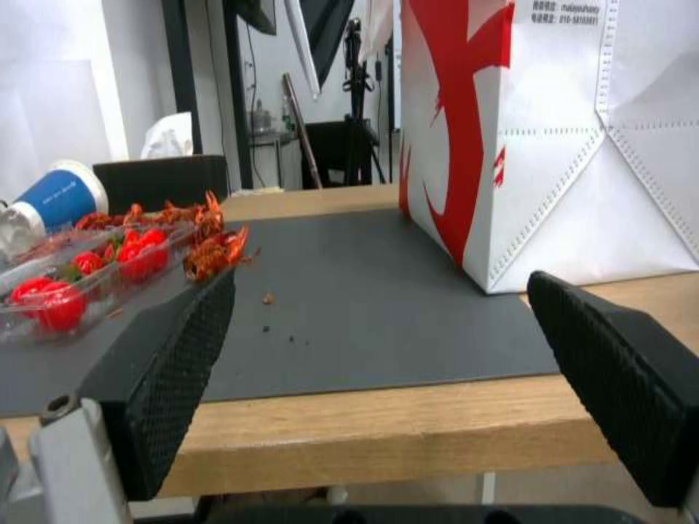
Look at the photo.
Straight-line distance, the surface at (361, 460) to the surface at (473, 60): 9.4 in.
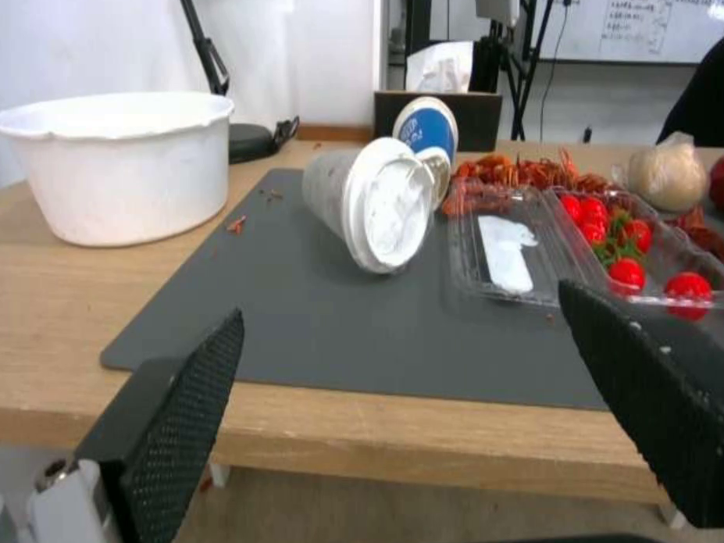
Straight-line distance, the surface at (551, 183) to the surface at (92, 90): 36.5 in.
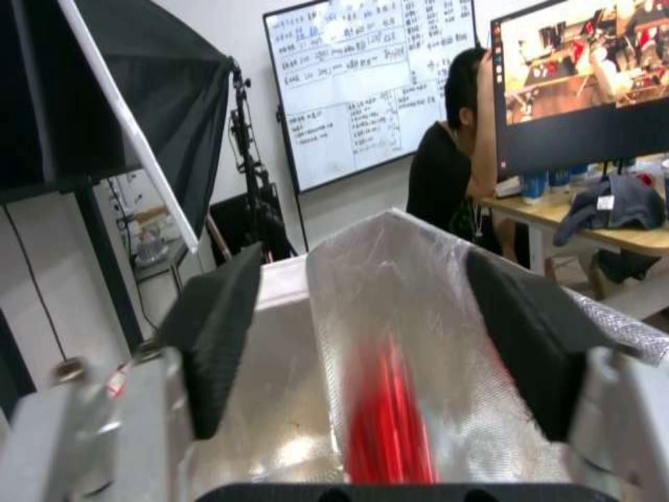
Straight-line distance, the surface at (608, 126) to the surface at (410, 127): 64.3 in.
